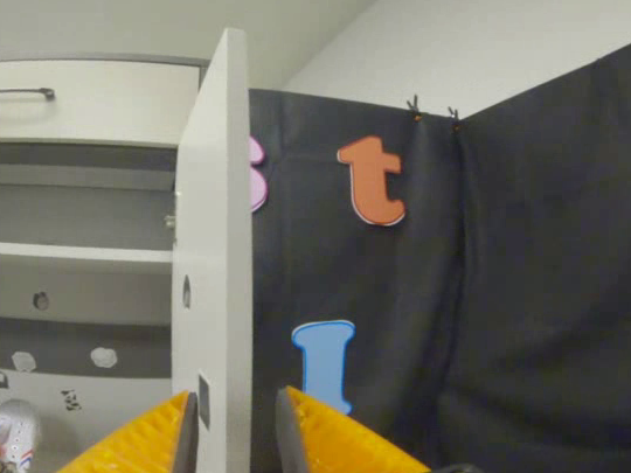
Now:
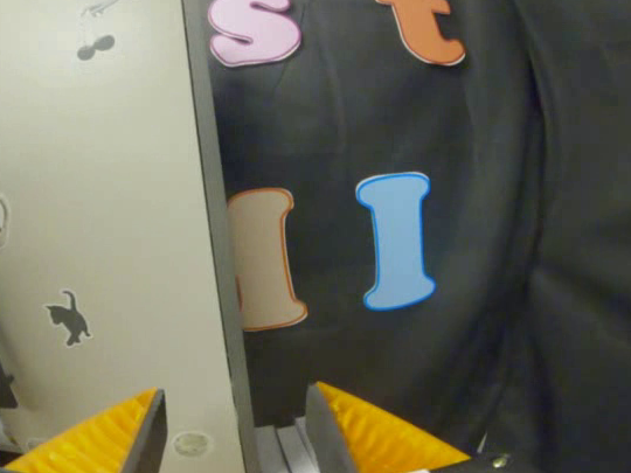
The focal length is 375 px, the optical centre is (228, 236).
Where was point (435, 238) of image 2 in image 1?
[355, 372]
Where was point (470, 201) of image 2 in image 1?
[389, 342]
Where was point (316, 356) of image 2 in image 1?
hidden
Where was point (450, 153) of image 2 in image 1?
[377, 302]
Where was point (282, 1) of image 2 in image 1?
[257, 153]
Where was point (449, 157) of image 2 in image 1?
[375, 305]
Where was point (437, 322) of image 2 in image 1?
hidden
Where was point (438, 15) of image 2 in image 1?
[389, 175]
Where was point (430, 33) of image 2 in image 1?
[378, 193]
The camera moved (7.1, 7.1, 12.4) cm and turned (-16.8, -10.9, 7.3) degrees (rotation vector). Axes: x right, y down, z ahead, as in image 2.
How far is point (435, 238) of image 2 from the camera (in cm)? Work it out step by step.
Same point in image 1: (355, 372)
Lens distortion: too large to triangulate
Depth by eye: about 65.4 cm
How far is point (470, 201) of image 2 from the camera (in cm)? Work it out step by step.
Same point in image 1: (389, 342)
Lens distortion: too large to triangulate
Depth by eye: about 63.1 cm
